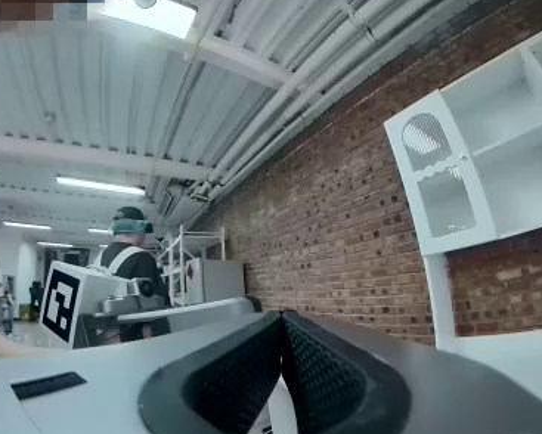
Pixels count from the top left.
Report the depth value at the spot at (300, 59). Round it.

1.6 m

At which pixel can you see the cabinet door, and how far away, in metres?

(440, 177), 0.7 m

